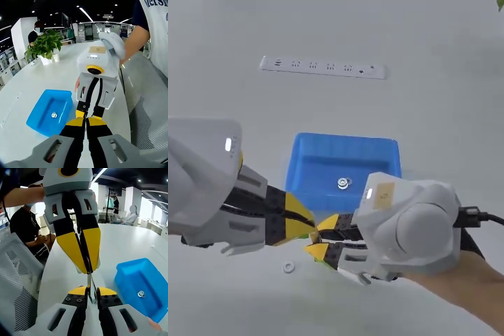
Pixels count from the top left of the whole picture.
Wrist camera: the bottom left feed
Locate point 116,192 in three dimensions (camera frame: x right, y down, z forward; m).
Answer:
(0.709, -1.457, 1.206)

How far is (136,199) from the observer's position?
8.067 ft

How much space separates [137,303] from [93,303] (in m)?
0.09

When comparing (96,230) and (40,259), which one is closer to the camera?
(96,230)

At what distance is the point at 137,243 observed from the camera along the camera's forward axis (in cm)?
35.0

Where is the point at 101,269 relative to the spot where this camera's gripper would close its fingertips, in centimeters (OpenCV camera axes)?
(3.2, -1.1, 9.2)

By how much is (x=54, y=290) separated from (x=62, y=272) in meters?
0.06

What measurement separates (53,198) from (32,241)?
29.51 inches

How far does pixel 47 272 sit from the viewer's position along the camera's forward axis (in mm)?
210

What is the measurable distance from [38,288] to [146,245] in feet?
1.83

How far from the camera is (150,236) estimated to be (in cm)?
47.3

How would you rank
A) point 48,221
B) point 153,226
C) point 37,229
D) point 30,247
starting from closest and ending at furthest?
point 48,221 < point 30,247 < point 37,229 < point 153,226

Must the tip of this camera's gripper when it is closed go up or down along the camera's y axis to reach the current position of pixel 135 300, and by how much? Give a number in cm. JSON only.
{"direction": "down", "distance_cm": 2.5}

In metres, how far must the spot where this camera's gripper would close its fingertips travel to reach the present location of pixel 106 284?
0.06

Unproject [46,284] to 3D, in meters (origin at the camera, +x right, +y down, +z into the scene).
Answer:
(-0.106, 0.088, 0.172)

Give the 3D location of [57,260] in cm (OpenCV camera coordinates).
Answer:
(-9.6, 2.9, 25.6)

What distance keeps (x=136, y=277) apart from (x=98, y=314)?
0.501ft

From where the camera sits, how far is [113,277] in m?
0.19

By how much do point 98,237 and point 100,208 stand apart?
4.01 meters

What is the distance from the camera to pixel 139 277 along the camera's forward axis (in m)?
0.17

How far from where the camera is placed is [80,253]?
7.6 cm

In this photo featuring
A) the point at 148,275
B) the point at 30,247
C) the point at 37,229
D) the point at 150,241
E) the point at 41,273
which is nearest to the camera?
the point at 148,275

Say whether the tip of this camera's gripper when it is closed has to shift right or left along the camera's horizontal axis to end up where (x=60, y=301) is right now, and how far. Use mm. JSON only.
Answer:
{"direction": "left", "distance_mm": 77}

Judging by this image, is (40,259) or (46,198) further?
(40,259)

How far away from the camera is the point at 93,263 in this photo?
3.04 inches

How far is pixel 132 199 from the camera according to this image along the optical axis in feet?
8.26

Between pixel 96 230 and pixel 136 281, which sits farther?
pixel 136 281
